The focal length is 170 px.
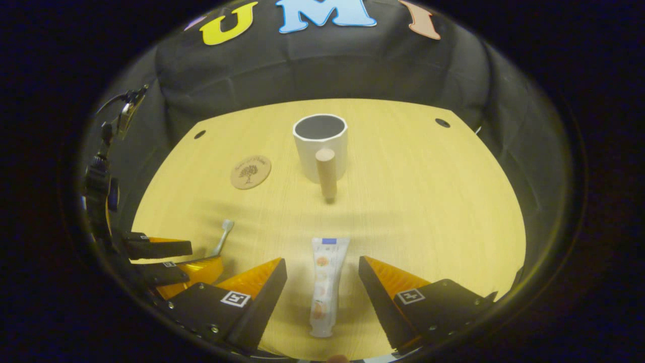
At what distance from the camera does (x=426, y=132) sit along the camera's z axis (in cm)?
33.5

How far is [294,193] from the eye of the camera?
0.263m

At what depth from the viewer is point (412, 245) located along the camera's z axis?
0.623ft

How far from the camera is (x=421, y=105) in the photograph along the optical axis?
0.434 meters

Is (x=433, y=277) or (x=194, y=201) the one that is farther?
(x=194, y=201)

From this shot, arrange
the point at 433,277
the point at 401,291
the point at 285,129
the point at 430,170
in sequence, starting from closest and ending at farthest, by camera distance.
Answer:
the point at 401,291 → the point at 433,277 → the point at 430,170 → the point at 285,129

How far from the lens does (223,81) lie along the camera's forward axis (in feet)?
1.502

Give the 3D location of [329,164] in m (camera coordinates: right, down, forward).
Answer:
(0.007, -0.027, 0.175)

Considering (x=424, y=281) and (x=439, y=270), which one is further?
(x=439, y=270)

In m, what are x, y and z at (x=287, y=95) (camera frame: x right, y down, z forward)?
(-0.143, -0.412, 0.540)

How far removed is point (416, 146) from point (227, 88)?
0.768 metres

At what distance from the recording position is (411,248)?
188 mm

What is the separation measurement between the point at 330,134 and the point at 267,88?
506 millimetres

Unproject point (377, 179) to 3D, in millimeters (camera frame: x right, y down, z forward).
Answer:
(90, -12, 263)

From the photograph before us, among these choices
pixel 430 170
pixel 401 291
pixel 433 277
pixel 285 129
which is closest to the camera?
pixel 401 291

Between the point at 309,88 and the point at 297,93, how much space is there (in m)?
0.052

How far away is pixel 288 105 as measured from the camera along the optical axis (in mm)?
476

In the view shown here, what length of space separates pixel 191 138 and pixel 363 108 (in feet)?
2.051

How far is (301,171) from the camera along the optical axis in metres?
0.290

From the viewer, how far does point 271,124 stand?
40.4 cm

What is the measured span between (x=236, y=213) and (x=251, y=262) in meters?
0.102

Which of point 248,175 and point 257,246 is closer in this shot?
point 257,246

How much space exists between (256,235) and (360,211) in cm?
16.3
